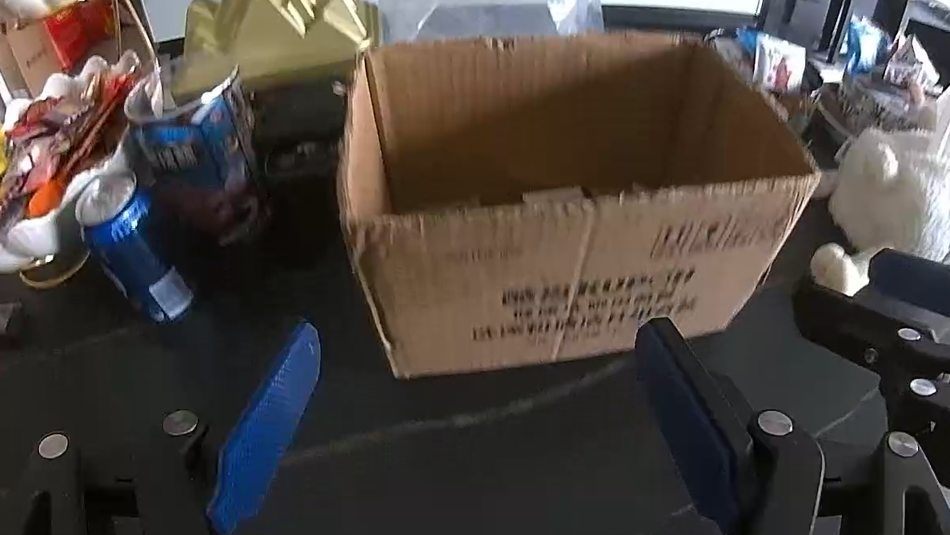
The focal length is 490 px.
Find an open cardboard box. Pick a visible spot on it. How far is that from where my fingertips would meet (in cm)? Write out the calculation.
Where the fingertips would meet: at (476, 322), depth ~ 13.1 cm
Open cardboard box: at (563, 227), depth ~ 20.1 cm
Forward = object depth - fingertip depth = 20.1 - 13.1 = 7.0 cm
Right of the fingertips ~ 3.6 cm
Down from the fingertips ~ -2.1 cm
Straight-line distance = sqrt(forward**2 + right**2 + down**2) = sqrt(7.0**2 + 3.6**2 + (-2.1)**2) = 8.1 cm
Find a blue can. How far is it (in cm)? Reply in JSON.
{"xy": [135, 243], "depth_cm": 26.8}
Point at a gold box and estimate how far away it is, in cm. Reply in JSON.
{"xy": [275, 27], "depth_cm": 38.7}
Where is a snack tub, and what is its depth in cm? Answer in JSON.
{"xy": [203, 155], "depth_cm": 31.1}
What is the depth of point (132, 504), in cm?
5.4
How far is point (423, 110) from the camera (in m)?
0.33
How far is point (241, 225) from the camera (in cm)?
36.5
